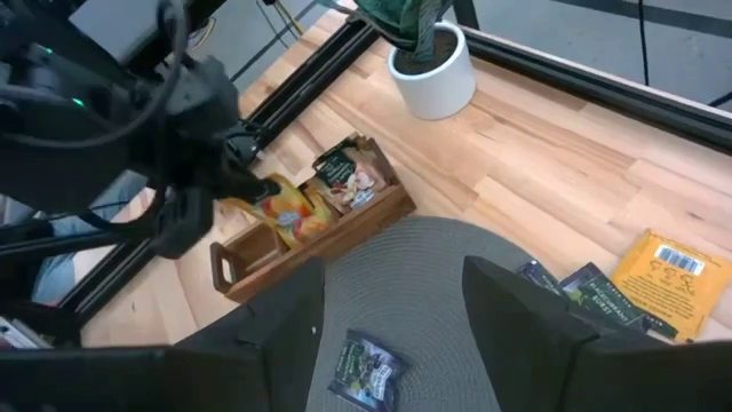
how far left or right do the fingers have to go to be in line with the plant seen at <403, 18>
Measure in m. Right 0.030 m.
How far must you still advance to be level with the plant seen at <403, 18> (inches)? Approx. 12.9 in.
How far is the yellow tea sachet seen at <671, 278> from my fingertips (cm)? Approx. 30.1 cm.
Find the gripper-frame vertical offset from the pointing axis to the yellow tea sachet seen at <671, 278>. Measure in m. Down 0.100 m.
